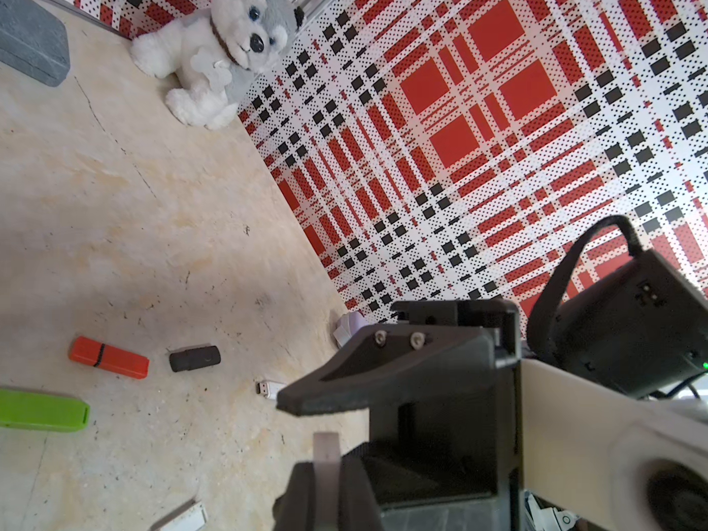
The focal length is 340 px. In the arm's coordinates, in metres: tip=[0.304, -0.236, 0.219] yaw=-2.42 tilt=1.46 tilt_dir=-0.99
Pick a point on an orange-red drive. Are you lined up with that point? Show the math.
Orange-red drive: at (91, 353)
Going straight down, the gripper lands at: (325, 478)
Error right in the picture ~ -0.035 m
Error up in the picture ~ 0.132 m
Picture right, in the arm's axes = (cos(yaw), sin(yaw)) = (cos(-2.42), sin(-2.42)) = (-0.751, -0.661)
Picture up, in the arm's axes = (-sin(yaw), cos(yaw)) = (0.661, -0.751)
Move = error right * picture right + error up * picture up = -0.035 * (-0.751, -0.661) + 0.132 * (0.661, -0.751) = (0.114, -0.076) m
Target = tip + move = (0.304, -0.236) + (0.114, -0.076) = (0.418, -0.312) m
Distance to move = sqrt(0.114**2 + (-0.076)**2) = 0.137 m
Lined up (within 0.02 m)? 0.137 >= 0.02, so no
